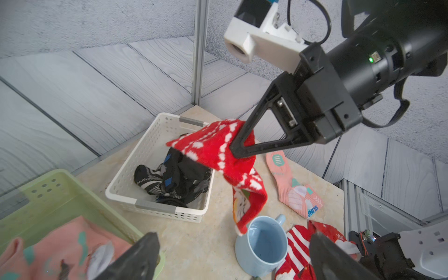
distance from fingertips to the blue mug at pixel x=262, y=246? (Unit: mm)
~335 mm.
fingertips—the green basket at pixel x=53, y=199 distance? (Unit: mm)
~437 mm.
